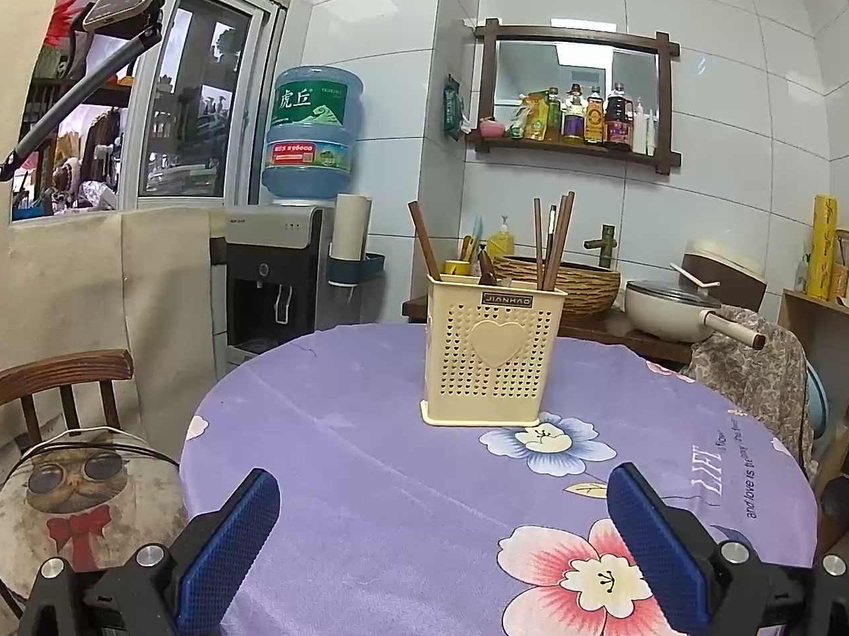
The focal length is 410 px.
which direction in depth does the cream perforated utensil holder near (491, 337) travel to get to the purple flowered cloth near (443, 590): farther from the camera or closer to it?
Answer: closer
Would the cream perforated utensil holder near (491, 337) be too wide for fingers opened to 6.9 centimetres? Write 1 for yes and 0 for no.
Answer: 1
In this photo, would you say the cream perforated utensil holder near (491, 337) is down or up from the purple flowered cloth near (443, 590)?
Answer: up
